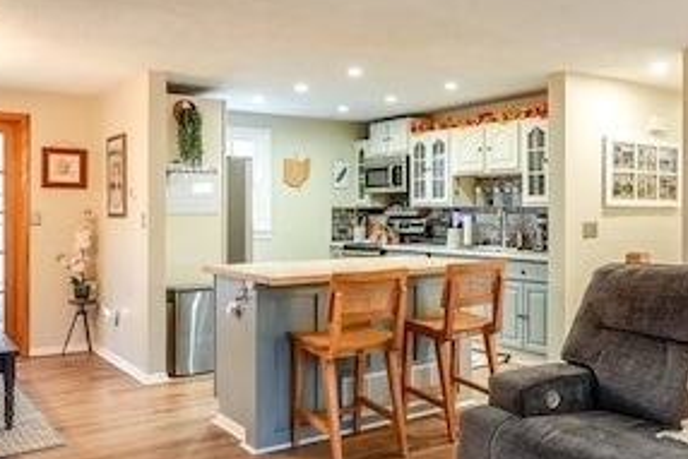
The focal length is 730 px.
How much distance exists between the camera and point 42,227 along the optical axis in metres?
6.85

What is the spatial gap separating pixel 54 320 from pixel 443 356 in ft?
13.8

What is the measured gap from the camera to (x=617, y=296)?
119 inches

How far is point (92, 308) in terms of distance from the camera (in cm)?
702

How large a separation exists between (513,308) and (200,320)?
2.57 meters

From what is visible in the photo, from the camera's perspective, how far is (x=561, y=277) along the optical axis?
5374 mm

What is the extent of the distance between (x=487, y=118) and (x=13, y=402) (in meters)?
4.28

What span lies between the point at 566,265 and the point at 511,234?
5.42ft

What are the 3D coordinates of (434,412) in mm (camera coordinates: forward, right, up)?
(4554, 583, -1150)

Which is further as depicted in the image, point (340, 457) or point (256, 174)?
point (256, 174)

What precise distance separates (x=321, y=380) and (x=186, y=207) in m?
2.30

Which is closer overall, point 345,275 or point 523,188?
point 345,275

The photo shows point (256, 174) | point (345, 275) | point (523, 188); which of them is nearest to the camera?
point (345, 275)

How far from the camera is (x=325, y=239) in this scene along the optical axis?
844 cm

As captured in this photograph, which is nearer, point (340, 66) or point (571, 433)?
point (571, 433)

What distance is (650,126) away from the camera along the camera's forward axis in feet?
19.2

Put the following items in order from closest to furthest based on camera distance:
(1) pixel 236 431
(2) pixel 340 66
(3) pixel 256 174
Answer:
(1) pixel 236 431, (2) pixel 340 66, (3) pixel 256 174

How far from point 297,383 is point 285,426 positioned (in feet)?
0.89

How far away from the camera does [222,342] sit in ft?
14.6

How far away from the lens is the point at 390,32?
4248 millimetres

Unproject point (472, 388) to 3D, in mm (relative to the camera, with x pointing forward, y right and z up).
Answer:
(4441, 808, -983)

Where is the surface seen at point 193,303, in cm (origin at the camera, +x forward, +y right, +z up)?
(577, -109, -56)

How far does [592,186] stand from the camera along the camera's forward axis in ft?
18.0
